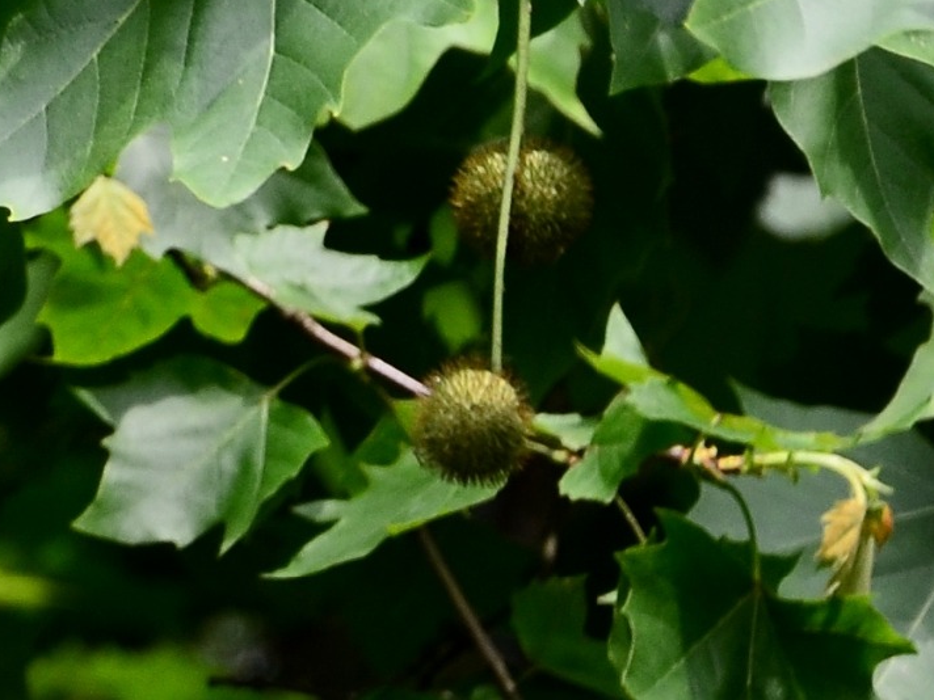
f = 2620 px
Roughly how far is the thin twig at x=521, y=9 from the spiky seed ball at x=531, y=202 in the actual scene?
(1) 5.9 centimetres
(2) 18.1 centimetres
(3) 10.3 centimetres
(4) 31.6 centimetres
Answer: 3
Can you see whether the thin twig at x=521, y=9 or the spiky seed ball at x=531, y=202 is farther from the camera?
(1) the thin twig
(2) the spiky seed ball
Answer: 2
From the camera, how far is pixel x=290, y=431?
(1) 11.2 centimetres
(2) 66.3 centimetres
(3) 36.7 centimetres
(4) 20.3 centimetres
Answer: 2
Give me the depth of pixel x=206, y=146.
(1) 70.3 centimetres
(2) 30.1 centimetres
(3) 46.0 centimetres
(4) 107.5 centimetres
Answer: 3
Which is more close to camera, the small new leaf at x=109, y=219 or the large green leaf at x=168, y=30?
(1) the large green leaf
(2) the small new leaf
Answer: 1
How far back is pixel x=618, y=195 relative to pixel x=883, y=160, as seen by the camera?
(1) 20.2 centimetres
(2) 40.5 centimetres
(3) 5.0 centimetres
(4) 10.1 centimetres
Answer: 1
